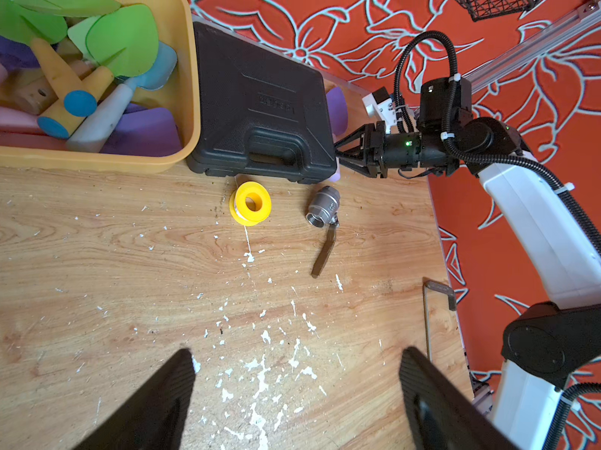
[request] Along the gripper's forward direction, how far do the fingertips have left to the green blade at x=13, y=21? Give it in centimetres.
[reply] 25.8 centimetres
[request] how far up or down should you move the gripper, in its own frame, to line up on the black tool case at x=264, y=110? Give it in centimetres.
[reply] up by 5.2 centimetres
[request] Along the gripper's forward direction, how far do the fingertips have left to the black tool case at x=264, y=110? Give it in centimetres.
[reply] 32.7 centimetres
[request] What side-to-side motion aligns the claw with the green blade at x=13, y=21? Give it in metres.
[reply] left by 0.292 metres
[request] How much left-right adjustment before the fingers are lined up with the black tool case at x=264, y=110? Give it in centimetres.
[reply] left by 4.3 centimetres
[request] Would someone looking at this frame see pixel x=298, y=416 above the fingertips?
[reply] no
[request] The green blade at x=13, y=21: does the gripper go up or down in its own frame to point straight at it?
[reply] up
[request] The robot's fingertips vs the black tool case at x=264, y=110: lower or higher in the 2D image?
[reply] lower
